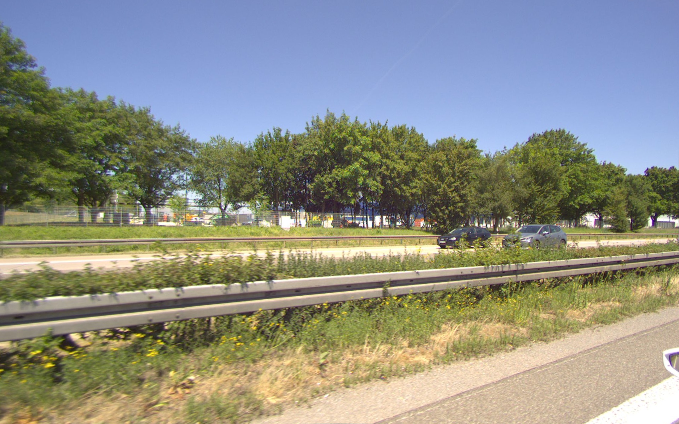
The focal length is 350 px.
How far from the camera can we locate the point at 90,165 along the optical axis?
36808 millimetres

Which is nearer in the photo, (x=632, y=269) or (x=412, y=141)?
(x=632, y=269)

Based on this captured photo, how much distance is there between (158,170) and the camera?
161ft

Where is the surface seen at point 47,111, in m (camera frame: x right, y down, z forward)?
(-26.90, -9.07, 31.75)

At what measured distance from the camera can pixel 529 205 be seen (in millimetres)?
44346

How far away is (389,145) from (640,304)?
1517 inches

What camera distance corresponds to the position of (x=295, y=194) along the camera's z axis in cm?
4803

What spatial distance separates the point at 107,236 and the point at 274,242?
33.8ft

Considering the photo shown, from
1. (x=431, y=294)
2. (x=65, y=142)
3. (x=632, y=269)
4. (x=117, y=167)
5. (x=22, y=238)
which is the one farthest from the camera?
(x=117, y=167)

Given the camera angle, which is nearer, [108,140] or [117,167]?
[108,140]

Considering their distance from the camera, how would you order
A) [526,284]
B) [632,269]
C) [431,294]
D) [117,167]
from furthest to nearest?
[117,167], [632,269], [526,284], [431,294]

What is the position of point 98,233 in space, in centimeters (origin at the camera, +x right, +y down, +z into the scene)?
(-1495, 114, 2140)

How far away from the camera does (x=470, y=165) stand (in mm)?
36263

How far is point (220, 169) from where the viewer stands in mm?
50594

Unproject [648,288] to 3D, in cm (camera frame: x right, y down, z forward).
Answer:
(632, 147, 718)

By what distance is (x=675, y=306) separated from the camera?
630 centimetres

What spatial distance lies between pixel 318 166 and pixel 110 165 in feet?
90.4

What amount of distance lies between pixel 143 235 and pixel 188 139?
3468 cm

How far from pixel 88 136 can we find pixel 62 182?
11742 millimetres

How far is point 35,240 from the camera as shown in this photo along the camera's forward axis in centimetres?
1668

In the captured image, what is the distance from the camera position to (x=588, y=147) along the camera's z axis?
67.1 meters

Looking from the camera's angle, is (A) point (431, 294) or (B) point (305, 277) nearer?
(B) point (305, 277)

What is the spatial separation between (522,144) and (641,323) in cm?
6374
